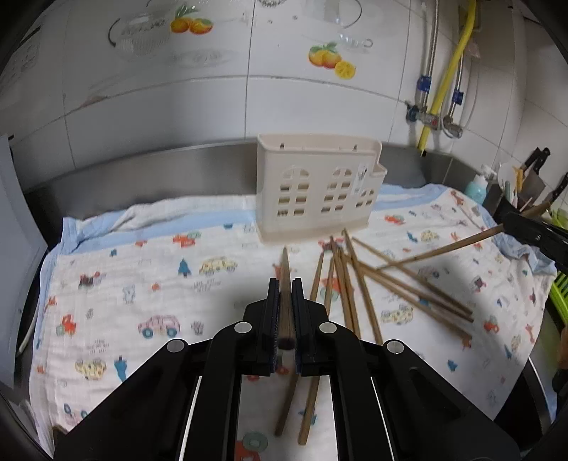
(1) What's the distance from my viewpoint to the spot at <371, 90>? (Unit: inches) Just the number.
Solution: 13.9
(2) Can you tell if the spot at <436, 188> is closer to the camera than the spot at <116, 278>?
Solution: no
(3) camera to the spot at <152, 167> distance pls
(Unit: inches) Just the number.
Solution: 11.4
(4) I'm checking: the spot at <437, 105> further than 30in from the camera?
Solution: no
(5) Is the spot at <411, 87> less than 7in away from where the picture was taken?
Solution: no
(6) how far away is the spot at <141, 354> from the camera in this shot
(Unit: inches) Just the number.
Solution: 6.4
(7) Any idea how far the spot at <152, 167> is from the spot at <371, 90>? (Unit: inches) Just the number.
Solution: 16.9
